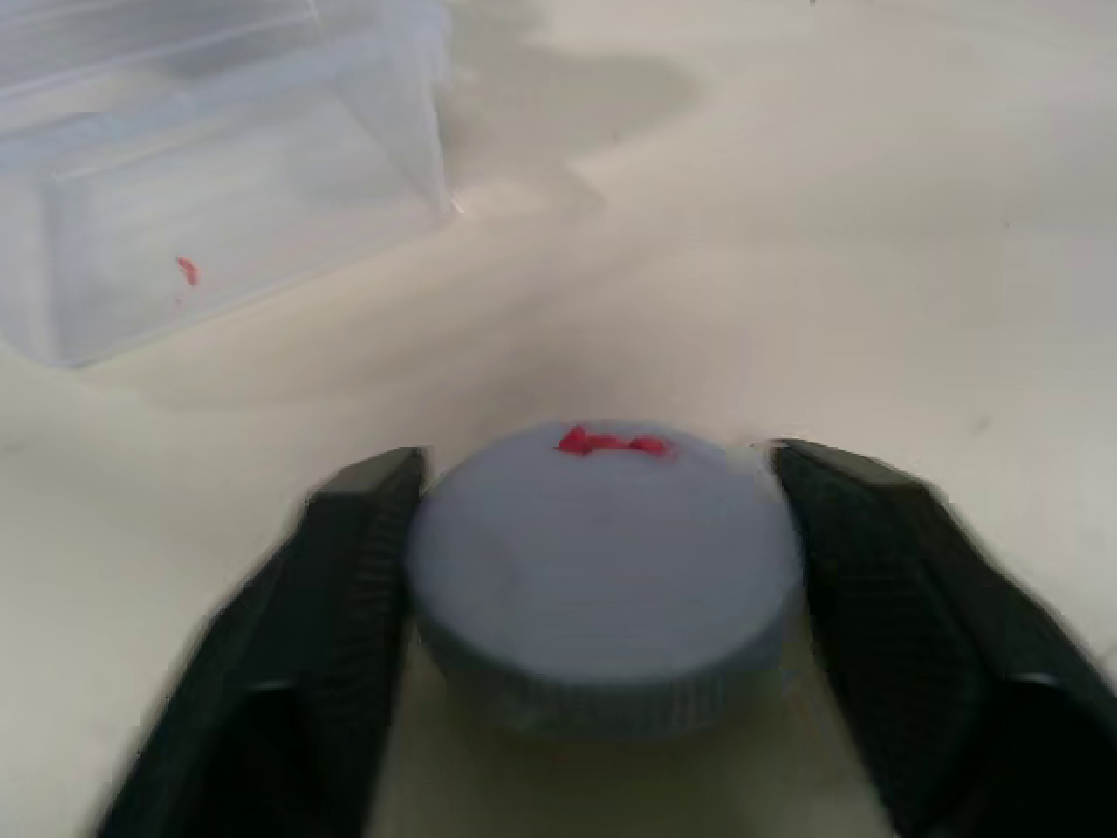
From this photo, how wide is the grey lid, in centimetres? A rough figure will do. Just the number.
4
